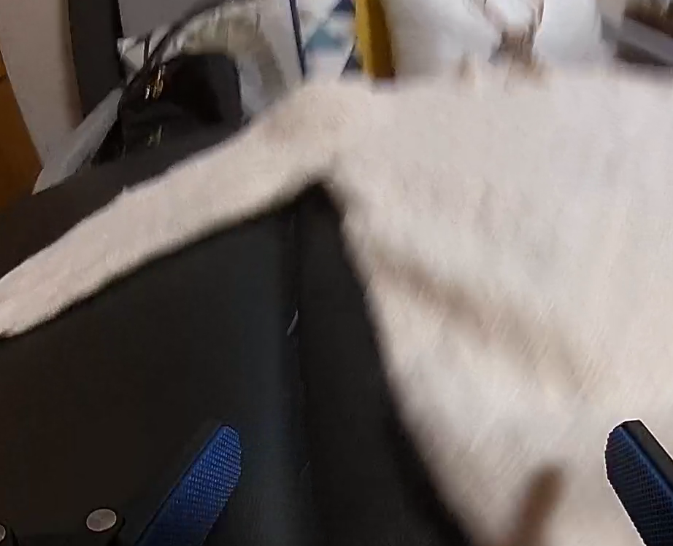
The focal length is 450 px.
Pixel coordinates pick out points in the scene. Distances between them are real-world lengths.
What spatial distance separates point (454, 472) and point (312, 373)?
0.085 meters

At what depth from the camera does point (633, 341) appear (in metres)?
0.173

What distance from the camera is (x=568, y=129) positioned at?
35.3cm

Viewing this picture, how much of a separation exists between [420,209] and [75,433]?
24.7 cm

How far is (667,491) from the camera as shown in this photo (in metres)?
0.063

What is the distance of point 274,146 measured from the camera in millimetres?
372

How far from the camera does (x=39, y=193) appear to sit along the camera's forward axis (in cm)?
50.6

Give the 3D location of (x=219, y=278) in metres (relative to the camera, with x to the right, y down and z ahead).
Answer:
(-0.076, 0.003, 0.284)

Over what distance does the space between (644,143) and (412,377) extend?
0.323 metres

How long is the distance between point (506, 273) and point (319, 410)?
0.381 feet

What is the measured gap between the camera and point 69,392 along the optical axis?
23.7cm

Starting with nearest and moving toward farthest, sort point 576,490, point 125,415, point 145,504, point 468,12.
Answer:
point 145,504
point 576,490
point 125,415
point 468,12

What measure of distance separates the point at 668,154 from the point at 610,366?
0.878 feet

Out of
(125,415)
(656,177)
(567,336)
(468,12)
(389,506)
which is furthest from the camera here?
(468,12)

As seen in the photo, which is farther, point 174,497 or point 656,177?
point 656,177

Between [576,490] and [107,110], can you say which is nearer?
[576,490]

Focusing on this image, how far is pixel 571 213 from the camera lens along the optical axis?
0.254 metres

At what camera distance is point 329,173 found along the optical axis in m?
0.310

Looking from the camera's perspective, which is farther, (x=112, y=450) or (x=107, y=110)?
(x=107, y=110)

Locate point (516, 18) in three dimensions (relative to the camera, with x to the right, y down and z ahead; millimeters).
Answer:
(344, -535, 764)

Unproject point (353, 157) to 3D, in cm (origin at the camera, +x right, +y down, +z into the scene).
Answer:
(1.1, -8.7, 33.1)

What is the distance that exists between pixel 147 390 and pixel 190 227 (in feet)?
0.435

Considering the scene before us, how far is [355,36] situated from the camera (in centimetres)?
84.2
